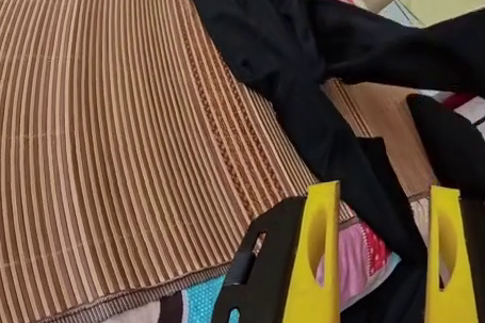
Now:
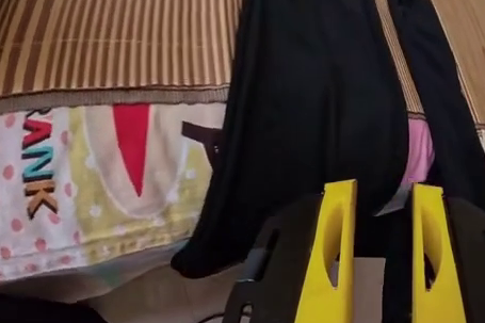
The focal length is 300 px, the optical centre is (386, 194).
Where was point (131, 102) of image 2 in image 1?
out of view
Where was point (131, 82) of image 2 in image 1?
out of view
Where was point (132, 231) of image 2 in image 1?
out of view
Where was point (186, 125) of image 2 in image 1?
out of view
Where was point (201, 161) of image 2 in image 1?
out of view
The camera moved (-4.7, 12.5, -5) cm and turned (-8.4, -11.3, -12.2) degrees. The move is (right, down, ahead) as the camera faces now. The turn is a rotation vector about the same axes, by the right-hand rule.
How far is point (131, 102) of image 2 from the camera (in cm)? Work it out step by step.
Match in image 1: out of view, so can't triangulate
Estimated depth ≈ 20.8 cm
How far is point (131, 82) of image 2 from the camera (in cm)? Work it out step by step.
Match in image 1: out of view, so can't triangulate
Estimated depth ≈ 20.8 cm
